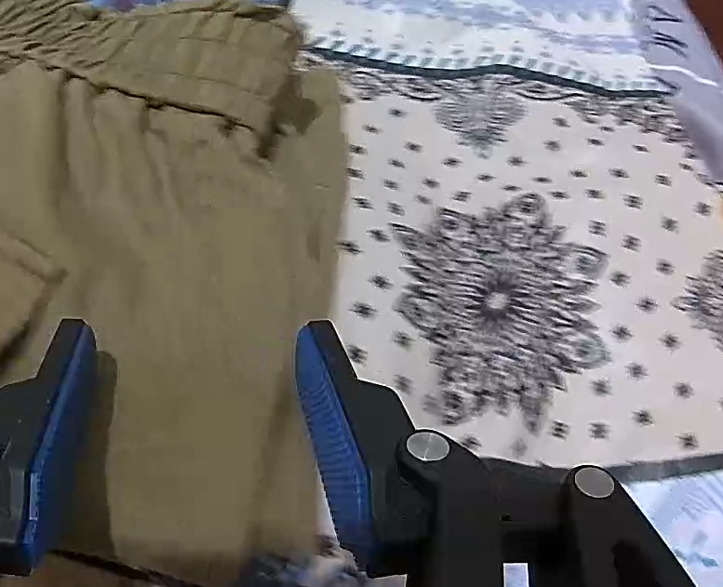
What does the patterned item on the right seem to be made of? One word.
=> Fabric
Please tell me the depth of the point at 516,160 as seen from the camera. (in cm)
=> 26.4 centimeters.
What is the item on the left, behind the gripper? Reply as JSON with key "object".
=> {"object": "tan garment with an elastic waistband"}
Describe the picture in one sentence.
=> A black gripper with blue pads is over a tan garment with a gathered waistband, which lies beside a white cloth with a black bandana-style print.
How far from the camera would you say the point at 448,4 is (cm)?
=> 30.6 centimeters.
